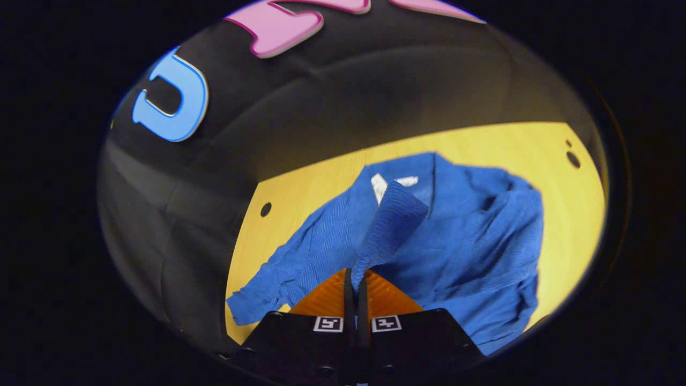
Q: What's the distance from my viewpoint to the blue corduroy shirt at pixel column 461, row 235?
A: The depth is 19.6 centimeters.
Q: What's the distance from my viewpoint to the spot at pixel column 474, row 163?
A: The depth is 24.6 centimeters.
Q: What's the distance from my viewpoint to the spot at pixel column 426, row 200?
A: The depth is 25.8 centimeters.
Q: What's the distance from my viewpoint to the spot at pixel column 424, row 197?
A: The depth is 26.2 centimeters.
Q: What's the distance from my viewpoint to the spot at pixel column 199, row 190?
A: The depth is 55.0 centimeters.
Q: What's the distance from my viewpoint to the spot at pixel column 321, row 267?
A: The depth is 28.8 centimeters.
